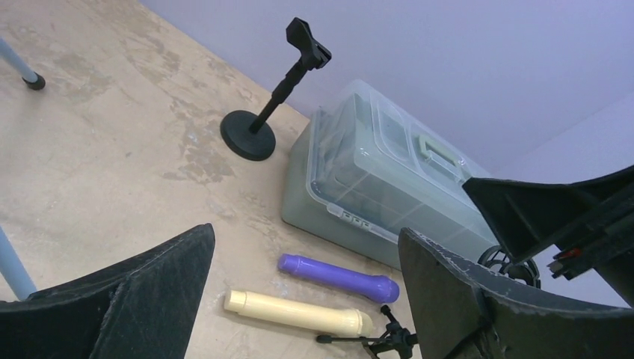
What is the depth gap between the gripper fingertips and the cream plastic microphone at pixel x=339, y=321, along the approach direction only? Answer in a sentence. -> Depth-wise, along the approach, the cream plastic microphone lies in front of the fingers by 8.1 cm.
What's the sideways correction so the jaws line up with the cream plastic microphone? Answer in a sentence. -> For the fingers to line up with the cream plastic microphone, the hand should shift 3.5 cm to the right.
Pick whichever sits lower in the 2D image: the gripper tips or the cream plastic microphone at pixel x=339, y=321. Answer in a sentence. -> In the 2D image, the cream plastic microphone at pixel x=339, y=321 appears lower than the gripper tips.
